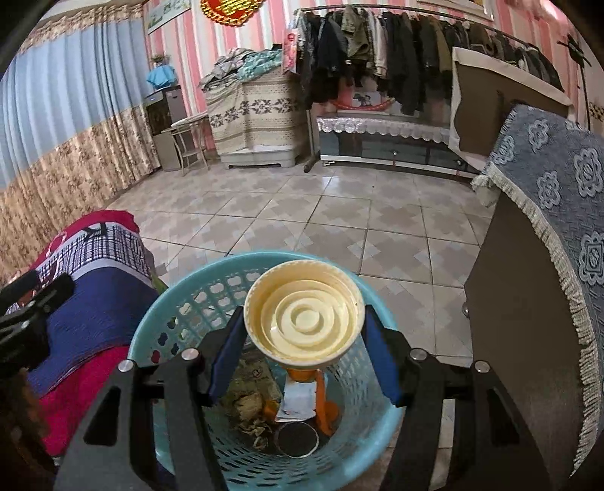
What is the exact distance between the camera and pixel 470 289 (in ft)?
1.97

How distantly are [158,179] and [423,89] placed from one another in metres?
2.67

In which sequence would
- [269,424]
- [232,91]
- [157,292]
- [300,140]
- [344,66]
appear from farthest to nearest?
[300,140] → [232,91] → [344,66] → [157,292] → [269,424]

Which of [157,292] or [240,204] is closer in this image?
[157,292]

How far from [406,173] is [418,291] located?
112.5cm

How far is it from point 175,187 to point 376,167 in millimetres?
1750

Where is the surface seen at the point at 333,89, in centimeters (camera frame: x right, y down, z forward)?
(24.2, -123.2, 149.9)

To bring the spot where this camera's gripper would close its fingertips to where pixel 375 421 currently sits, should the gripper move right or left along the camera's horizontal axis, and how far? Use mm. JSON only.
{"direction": "right", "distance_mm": 53}

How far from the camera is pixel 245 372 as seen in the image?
292mm

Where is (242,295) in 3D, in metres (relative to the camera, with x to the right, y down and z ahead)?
(-0.073, 0.058, 0.274)

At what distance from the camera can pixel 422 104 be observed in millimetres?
1185

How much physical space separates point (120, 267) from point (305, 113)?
1849 millimetres

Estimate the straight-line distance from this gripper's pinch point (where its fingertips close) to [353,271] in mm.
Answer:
784

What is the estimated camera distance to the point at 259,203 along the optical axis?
1.38m

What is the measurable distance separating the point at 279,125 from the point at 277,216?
0.83m

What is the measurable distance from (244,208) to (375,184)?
852 mm

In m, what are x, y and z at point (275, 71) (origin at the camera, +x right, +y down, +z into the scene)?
(-0.192, -1.248, 1.292)

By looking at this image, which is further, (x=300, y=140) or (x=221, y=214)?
(x=300, y=140)

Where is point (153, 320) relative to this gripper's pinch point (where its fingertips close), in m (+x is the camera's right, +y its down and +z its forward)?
(-0.155, 0.039, 0.066)

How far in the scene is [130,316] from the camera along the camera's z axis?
21.8 cm

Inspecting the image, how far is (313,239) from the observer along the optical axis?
3.478 feet

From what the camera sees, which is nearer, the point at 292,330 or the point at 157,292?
the point at 292,330

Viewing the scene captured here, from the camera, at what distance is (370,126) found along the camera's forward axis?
145.1 cm

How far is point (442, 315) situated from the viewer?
2.210 feet

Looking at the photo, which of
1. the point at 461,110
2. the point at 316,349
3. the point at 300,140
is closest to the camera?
the point at 316,349

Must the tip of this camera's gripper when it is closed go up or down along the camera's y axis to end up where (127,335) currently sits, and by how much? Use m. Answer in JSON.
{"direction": "down", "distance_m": 0.060}

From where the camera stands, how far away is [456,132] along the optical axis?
1.03 meters
